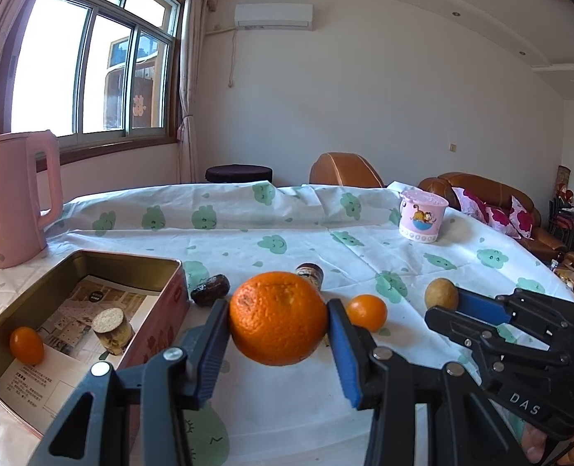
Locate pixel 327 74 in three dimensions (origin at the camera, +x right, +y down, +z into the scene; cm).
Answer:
(41.7, -160.4, 217.7)

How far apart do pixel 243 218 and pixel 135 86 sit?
1926 mm

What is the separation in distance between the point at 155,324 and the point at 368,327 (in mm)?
179

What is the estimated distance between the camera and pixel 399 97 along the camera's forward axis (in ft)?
7.23

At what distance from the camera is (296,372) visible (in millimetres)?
172

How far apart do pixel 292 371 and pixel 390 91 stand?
279.0 centimetres

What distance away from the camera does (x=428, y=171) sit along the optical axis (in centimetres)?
246.9

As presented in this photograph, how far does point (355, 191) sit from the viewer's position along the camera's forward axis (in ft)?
1.74

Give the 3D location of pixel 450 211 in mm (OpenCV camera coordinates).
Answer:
(371, -51, 487)

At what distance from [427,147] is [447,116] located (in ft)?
1.60

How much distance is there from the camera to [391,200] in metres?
0.55

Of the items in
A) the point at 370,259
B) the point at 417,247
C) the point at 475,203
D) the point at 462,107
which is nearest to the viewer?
the point at 370,259

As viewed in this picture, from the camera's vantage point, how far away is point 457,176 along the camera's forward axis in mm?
2240

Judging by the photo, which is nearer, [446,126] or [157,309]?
[157,309]

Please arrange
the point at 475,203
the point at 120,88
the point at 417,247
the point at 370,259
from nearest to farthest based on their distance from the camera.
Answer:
the point at 370,259 < the point at 417,247 < the point at 120,88 < the point at 475,203

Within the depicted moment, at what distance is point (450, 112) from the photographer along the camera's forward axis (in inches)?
86.35

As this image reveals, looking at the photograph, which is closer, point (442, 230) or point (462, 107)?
point (442, 230)

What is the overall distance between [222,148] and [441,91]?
8.300 ft

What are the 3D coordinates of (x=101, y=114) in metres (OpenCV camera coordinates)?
(-1.223, -0.807, 1.204)

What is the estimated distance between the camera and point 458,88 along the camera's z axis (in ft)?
6.79

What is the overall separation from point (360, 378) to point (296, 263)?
26.5cm

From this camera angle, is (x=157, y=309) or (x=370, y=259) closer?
(x=157, y=309)

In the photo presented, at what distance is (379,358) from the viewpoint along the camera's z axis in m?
0.07
